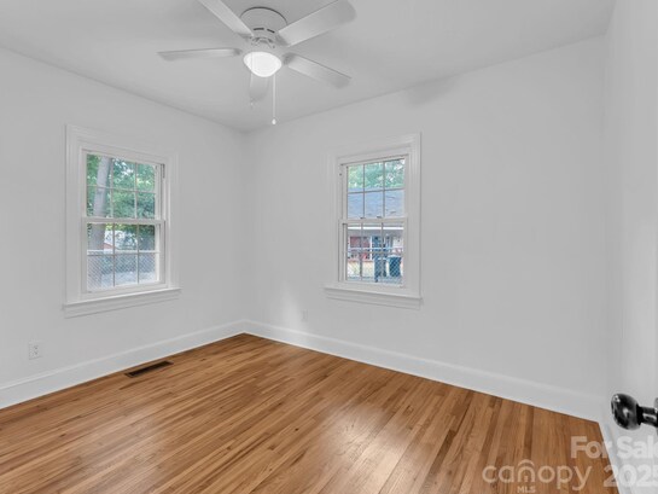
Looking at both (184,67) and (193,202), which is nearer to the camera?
(184,67)

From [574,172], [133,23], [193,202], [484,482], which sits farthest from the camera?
[193,202]

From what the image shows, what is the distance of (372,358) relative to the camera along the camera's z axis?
136 inches

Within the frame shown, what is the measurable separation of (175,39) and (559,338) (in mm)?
3498

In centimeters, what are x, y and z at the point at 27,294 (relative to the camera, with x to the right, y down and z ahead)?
(-236, 37, 253)

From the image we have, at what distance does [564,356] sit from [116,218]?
3.94m

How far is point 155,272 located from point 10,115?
5.78ft

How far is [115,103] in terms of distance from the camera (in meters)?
3.08

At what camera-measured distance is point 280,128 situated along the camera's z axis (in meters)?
4.14

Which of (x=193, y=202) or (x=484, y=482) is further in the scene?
(x=193, y=202)

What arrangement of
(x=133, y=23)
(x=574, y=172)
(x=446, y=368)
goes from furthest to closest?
1. (x=446, y=368)
2. (x=574, y=172)
3. (x=133, y=23)

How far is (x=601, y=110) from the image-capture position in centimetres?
247

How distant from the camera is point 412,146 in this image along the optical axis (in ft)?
10.6

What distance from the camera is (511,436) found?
7.39 feet

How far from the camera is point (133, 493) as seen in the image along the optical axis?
1.63 m

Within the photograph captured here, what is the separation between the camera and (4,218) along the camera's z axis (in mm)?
2413

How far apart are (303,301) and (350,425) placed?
180 cm

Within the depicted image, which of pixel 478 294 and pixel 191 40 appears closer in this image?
pixel 191 40

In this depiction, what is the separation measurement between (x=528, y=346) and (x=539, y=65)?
211 cm

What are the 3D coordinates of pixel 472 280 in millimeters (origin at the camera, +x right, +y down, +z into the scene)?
(1196, 284, 2952)

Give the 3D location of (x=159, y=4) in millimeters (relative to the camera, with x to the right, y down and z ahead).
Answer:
(-1015, -1452, 1999)

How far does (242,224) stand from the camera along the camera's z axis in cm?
446

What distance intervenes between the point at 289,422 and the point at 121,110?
3.12 meters
